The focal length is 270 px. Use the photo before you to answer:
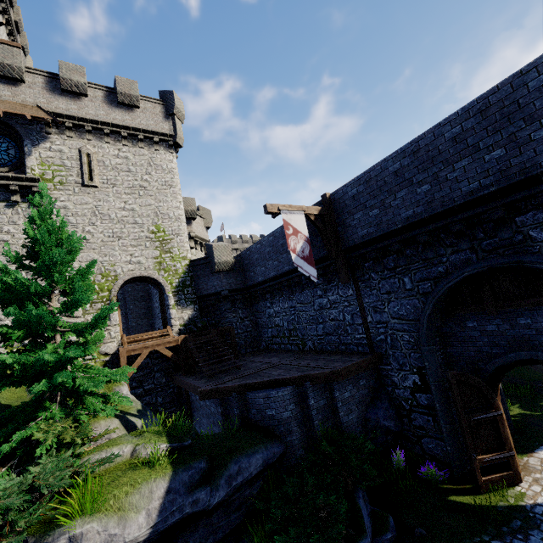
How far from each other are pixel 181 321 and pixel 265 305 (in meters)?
5.52

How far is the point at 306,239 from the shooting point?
34.0ft

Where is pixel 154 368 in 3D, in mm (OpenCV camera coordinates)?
(-6680, 5563, 15547)

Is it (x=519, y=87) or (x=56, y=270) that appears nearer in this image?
(x=519, y=87)

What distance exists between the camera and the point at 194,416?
13.9m

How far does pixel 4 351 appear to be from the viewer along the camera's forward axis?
12.5 m

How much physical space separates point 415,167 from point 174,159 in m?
17.1

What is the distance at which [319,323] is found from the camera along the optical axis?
13852 millimetres

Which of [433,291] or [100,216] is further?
[100,216]

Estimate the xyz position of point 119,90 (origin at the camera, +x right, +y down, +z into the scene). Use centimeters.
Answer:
(-1008, -1199, 1797)

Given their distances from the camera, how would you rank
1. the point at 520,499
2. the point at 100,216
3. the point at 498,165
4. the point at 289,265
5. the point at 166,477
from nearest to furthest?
the point at 166,477 < the point at 498,165 < the point at 520,499 < the point at 289,265 < the point at 100,216

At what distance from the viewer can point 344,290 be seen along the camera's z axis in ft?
40.3

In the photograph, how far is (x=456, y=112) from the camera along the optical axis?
7.70 metres

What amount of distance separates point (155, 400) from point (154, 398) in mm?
148

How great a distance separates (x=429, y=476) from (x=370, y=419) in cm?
226

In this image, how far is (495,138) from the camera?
7004 millimetres

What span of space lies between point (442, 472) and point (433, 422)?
1.39 m

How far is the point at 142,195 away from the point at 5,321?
997 centimetres

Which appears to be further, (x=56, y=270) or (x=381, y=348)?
(x=381, y=348)

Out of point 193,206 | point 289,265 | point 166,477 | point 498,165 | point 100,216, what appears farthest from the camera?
point 193,206

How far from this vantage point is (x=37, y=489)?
5.71 meters

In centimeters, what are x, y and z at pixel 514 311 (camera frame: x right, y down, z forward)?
(726, 120, 811)

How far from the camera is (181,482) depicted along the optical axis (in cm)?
632
